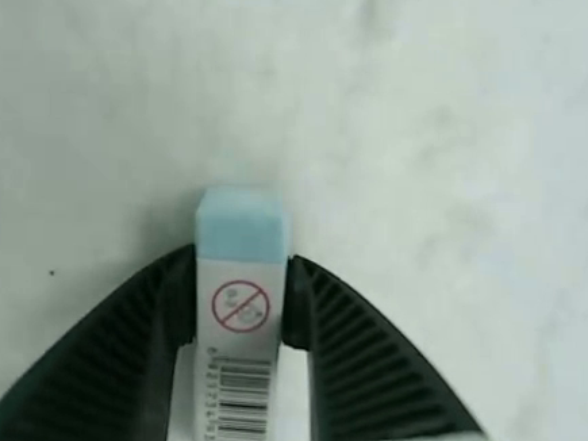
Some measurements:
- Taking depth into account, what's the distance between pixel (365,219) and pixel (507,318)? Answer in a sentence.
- The direct distance between pixel (365,219) and pixel (507,318) works out to 4.8 cm.
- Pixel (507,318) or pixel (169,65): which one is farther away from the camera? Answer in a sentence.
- In terms of distance to the camera, between pixel (507,318) and pixel (169,65) the larger belongs to pixel (507,318).
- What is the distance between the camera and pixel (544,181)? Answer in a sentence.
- Pixel (544,181) has a depth from the camera of 15.1 cm.
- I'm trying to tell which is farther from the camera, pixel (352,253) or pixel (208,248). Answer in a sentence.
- Of pixel (352,253) and pixel (208,248), the more distant from the viewpoint is pixel (352,253).
